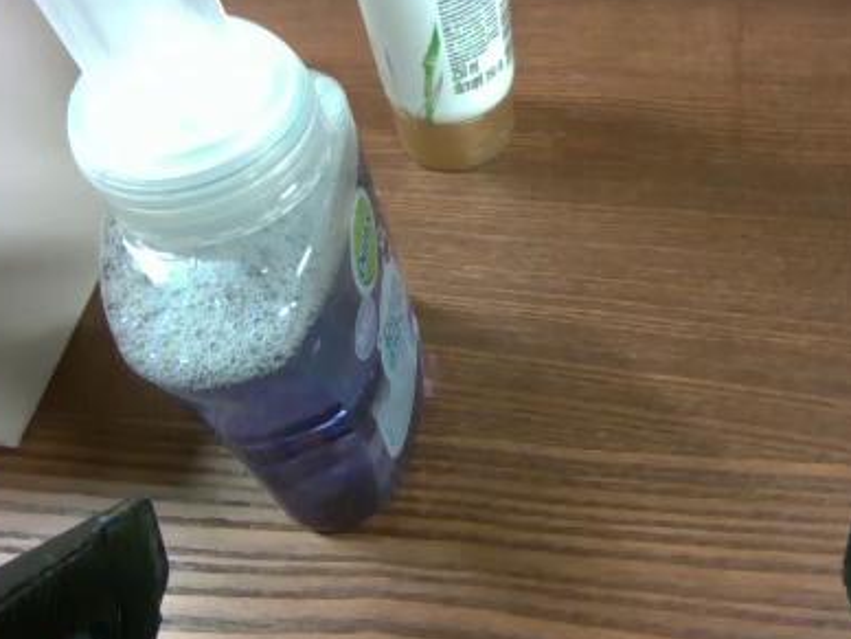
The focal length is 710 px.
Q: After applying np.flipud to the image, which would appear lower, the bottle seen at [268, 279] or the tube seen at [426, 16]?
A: the tube
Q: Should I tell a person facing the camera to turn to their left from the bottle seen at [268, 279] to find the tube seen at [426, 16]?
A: yes
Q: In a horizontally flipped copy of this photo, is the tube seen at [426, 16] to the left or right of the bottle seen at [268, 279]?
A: left
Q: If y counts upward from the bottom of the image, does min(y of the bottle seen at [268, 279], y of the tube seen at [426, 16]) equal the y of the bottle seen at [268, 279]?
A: yes
